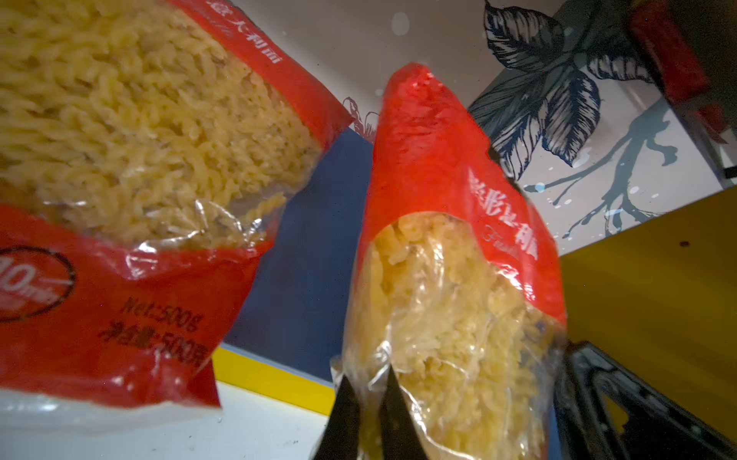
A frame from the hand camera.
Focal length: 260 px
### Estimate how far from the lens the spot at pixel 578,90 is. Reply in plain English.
Its depth is about 37.8 centimeters.

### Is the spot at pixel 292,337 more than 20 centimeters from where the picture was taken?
No.

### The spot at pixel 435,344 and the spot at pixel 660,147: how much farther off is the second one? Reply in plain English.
Around 33.7 centimeters deeper.

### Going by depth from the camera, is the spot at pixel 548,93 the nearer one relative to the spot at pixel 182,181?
No.

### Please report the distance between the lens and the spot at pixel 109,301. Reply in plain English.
About 8.5 centimeters.

